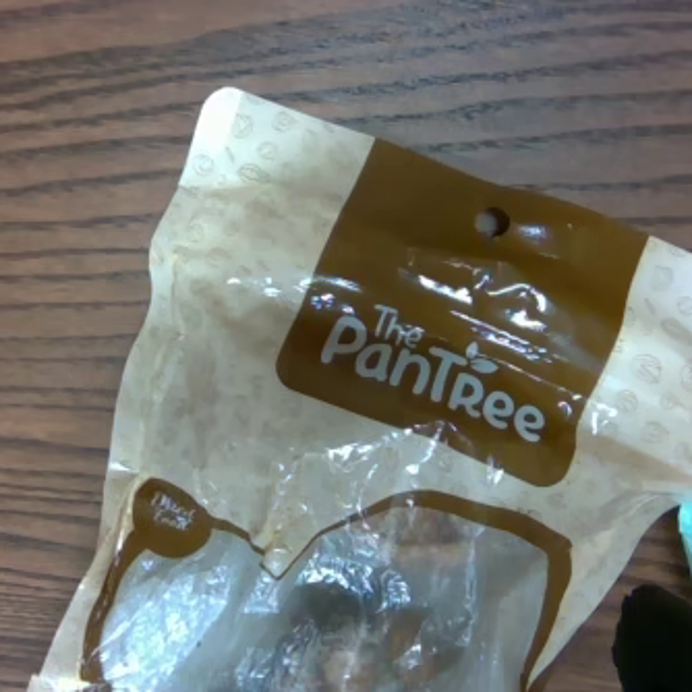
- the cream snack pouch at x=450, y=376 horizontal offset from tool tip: Right 3 cm.
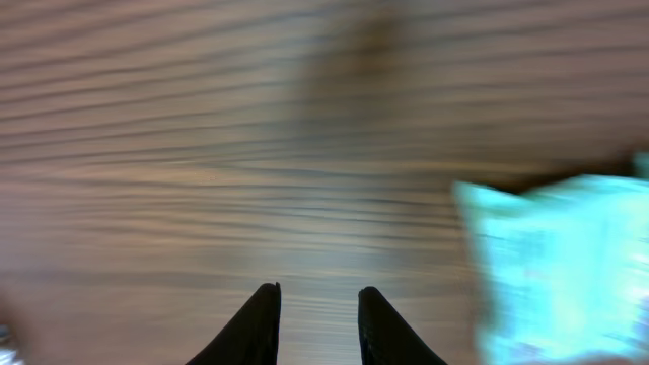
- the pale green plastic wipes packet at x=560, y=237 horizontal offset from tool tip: Right 10 cm.
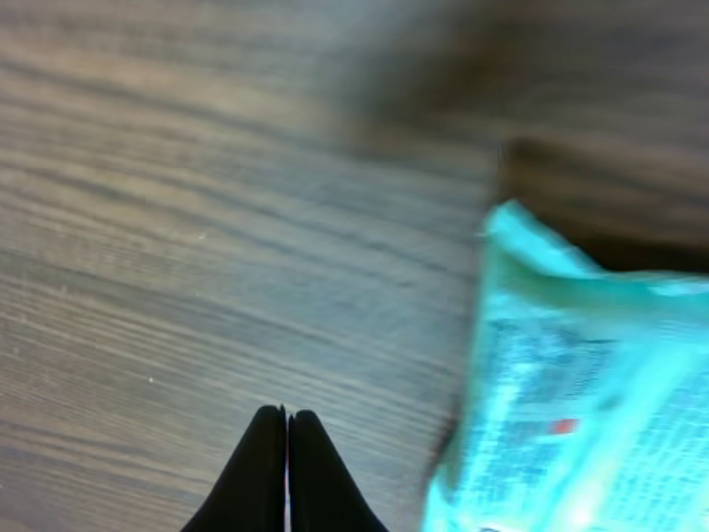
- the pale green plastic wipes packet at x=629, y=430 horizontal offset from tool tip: Right 8 cm.
